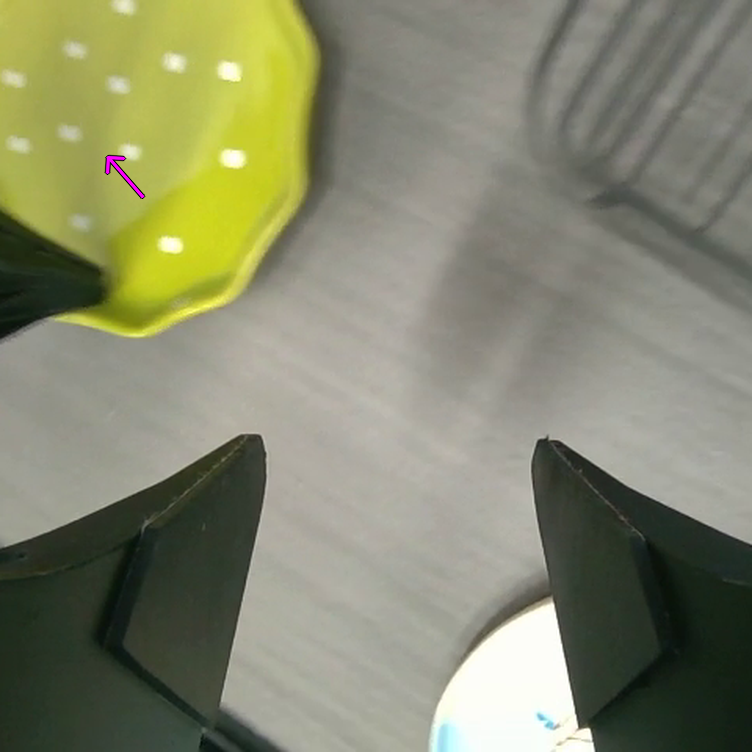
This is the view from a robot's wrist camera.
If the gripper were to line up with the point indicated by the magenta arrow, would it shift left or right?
left
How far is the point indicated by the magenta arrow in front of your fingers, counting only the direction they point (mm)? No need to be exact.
171
